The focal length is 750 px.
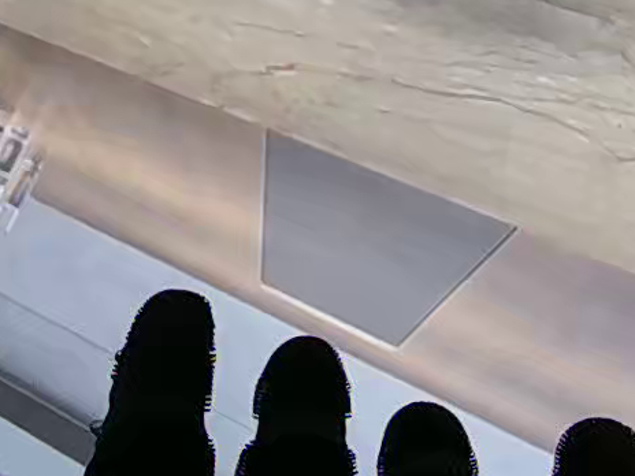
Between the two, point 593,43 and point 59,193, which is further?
point 59,193

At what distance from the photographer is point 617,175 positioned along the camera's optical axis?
1.109ft

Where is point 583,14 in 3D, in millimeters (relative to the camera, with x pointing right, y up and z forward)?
(79, 66, 218)

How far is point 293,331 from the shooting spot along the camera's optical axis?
599mm

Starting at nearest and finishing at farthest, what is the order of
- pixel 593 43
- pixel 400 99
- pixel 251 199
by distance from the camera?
pixel 593 43 < pixel 400 99 < pixel 251 199

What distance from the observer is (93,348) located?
630mm

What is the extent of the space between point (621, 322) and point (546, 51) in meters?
0.352

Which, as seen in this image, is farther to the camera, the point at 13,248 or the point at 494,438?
the point at 13,248

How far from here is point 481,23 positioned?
0.835ft

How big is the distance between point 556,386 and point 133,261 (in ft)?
1.137

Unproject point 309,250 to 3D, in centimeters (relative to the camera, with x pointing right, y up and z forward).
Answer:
(-0.6, -0.9, 60.0)

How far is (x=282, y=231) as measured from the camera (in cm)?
60.7

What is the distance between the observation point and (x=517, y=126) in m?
0.334

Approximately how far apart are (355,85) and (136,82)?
1.078 feet

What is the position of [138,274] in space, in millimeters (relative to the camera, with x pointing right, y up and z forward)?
(-150, -29, 631)

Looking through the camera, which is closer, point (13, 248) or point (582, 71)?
point (582, 71)

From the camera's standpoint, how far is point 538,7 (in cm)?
22.6

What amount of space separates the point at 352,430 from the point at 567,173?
29.5 cm

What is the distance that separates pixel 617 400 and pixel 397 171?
226 millimetres

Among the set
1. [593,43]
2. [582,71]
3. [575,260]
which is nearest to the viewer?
[593,43]

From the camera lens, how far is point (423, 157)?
1.498ft

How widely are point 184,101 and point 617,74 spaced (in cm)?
44.9

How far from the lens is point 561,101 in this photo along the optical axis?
28.6cm
